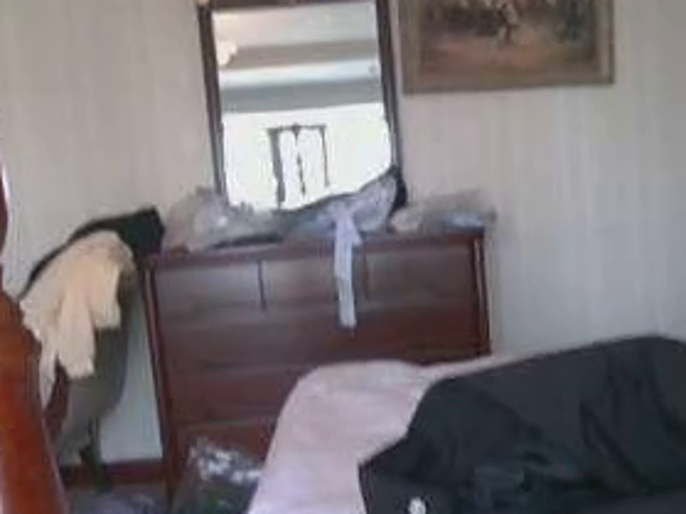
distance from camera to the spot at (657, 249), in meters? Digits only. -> 3.823
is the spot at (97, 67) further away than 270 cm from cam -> yes
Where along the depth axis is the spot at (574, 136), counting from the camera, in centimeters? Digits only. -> 381.8
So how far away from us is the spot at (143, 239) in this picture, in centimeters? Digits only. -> 335.8
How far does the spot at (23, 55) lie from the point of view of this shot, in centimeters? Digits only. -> 383.7
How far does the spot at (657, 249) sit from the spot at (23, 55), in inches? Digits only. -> 100.3
